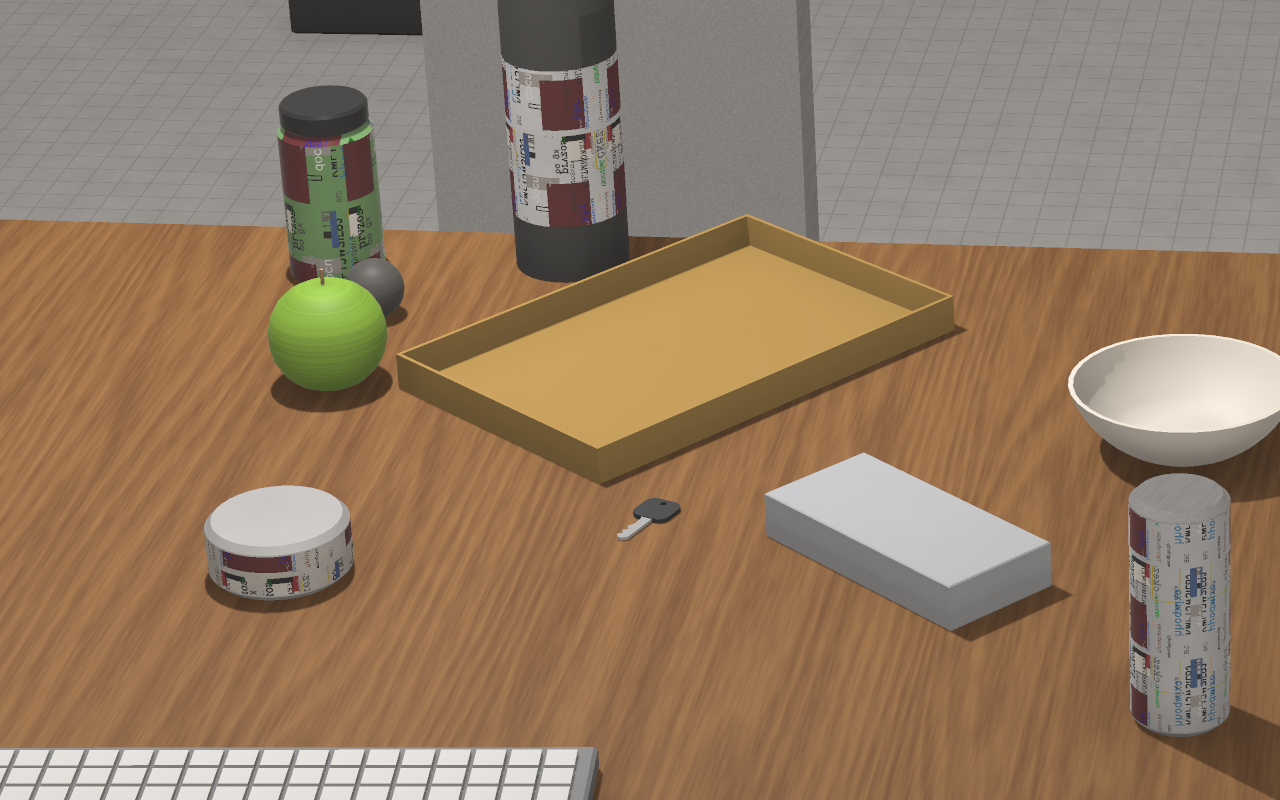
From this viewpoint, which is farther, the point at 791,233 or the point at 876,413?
the point at 791,233

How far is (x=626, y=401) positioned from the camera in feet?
8.940

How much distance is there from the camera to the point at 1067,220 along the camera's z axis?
4838mm

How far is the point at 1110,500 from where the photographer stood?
2574 millimetres

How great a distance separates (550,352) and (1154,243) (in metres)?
2.071

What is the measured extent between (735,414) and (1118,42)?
2.712 m

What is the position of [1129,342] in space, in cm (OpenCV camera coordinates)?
(29.9, -3.5, 267.2)

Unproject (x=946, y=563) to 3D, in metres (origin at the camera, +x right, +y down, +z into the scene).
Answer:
(0.172, 0.092, 2.453)

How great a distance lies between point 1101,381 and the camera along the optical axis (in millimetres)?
2658

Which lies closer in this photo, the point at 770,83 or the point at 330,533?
the point at 330,533

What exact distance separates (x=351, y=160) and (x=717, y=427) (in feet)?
1.137

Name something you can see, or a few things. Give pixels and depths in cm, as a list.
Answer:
- tray (673,346): 279.4 cm
- key (650,514): 258.5 cm

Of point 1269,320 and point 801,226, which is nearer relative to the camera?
point 1269,320

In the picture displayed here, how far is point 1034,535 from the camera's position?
2478 mm

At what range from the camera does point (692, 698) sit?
239.0cm

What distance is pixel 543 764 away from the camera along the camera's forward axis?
230.7 centimetres

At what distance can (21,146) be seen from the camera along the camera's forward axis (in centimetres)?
520.9

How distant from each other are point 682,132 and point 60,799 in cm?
171.9
